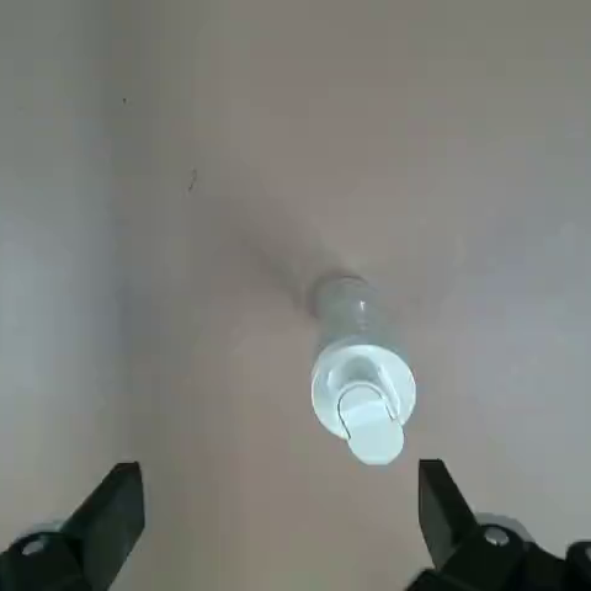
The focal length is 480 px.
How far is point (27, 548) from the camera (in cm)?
9.6
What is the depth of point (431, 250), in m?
0.473
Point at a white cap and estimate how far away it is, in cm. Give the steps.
Pixel: (362, 382)
Edges: (364, 344), (364, 462)
Span in the image = 462 - 344 = 118 px
Real span: about 6.6 cm
Depth = focal length * real span / span in the image = 480 * 6.6 / 118 = 26.8 cm
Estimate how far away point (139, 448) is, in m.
0.533
